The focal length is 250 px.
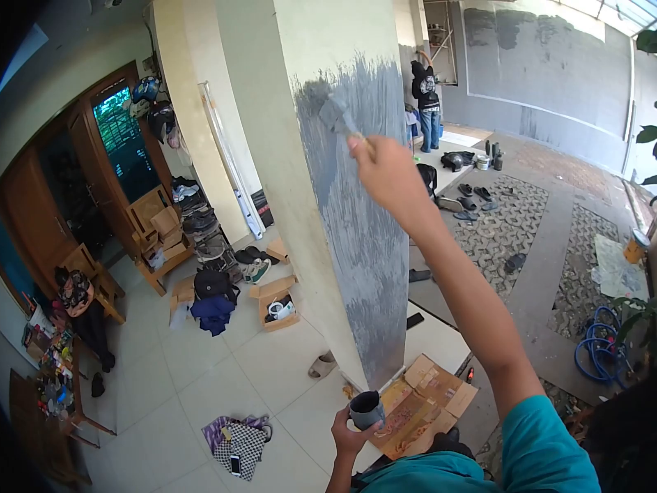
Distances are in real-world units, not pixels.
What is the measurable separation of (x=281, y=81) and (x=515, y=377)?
48.9cm

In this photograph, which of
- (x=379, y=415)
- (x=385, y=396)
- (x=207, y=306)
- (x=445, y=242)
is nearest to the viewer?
(x=445, y=242)

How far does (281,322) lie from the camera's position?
171.4 cm

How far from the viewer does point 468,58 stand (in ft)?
10.322

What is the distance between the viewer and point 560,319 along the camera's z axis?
1.239 m

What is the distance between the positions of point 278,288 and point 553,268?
236.4cm

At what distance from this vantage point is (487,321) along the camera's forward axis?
0.773ft

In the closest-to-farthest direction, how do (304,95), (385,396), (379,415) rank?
(304,95)
(379,415)
(385,396)

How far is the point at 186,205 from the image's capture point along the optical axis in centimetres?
218.0

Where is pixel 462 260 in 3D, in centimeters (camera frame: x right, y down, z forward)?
(14.2, 1.5, 24.3)

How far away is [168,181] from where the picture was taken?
83.46 inches

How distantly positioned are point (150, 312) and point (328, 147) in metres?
2.391

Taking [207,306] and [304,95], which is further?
[207,306]

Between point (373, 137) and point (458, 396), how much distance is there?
1399 mm

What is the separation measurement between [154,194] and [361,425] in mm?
2633

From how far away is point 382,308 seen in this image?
0.738 meters

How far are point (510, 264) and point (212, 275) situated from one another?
94.60 inches

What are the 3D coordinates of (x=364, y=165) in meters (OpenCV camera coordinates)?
(0.040, -0.093, 0.280)

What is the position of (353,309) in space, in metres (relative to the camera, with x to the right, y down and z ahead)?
(0.064, 0.162, 0.635)

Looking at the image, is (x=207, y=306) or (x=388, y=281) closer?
(x=388, y=281)

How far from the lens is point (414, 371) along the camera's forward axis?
1248 millimetres

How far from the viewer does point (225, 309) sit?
1790 mm

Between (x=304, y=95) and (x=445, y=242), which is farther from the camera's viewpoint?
(x=304, y=95)
